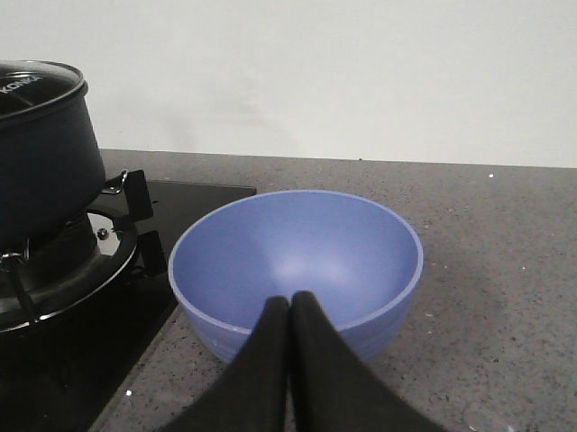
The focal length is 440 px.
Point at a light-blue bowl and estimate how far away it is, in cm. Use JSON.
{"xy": [297, 265], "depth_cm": 33.6}
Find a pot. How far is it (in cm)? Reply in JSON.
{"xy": [41, 163], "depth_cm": 29.2}
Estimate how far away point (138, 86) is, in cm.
58.5
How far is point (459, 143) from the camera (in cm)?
51.1
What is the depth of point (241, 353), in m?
0.084
